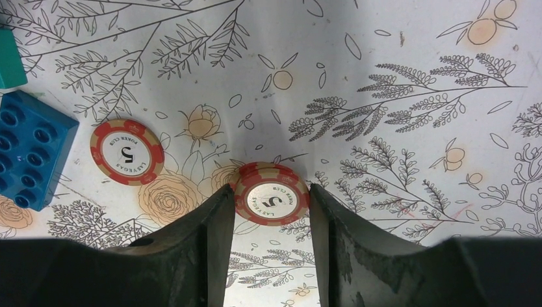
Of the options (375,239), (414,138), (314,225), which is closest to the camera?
(375,239)

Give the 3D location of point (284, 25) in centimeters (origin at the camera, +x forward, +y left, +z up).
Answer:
(12.4, -0.6, 5.7)

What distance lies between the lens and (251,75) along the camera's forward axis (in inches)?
5.28

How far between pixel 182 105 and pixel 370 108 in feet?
0.309

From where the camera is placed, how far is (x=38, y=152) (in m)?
0.143

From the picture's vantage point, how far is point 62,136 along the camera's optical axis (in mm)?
143

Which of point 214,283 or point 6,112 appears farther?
point 6,112

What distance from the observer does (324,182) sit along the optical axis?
0.517 ft

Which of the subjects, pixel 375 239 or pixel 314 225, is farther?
pixel 314 225

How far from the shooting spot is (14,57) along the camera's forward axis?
134 millimetres

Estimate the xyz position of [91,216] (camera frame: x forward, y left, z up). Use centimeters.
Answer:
(17.7, 11.3, -4.0)

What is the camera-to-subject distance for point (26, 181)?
6.04 inches

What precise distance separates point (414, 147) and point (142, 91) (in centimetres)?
14.2

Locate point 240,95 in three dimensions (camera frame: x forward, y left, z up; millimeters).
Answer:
(139, 15, 29)

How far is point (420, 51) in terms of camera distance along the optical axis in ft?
0.412

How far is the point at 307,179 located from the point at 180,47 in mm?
92

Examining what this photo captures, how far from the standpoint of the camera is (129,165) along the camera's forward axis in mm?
156

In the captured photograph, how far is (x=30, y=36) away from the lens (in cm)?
13.1

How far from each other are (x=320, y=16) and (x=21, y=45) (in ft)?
0.460

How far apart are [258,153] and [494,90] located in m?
0.119

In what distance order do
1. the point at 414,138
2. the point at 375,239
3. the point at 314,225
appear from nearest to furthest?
the point at 375,239 < the point at 314,225 < the point at 414,138

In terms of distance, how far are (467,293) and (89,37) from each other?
16.1cm

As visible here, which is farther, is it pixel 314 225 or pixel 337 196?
pixel 337 196
